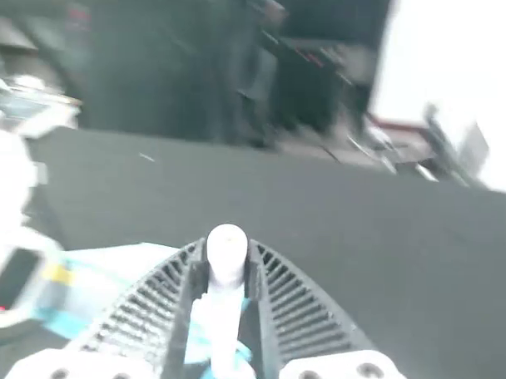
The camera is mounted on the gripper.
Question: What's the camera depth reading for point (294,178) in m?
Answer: It's 0.509 metres away.

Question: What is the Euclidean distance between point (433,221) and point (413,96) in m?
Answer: My estimate is 1.357 metres.

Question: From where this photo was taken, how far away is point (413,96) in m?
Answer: The camera is 1.639 metres from point (413,96).

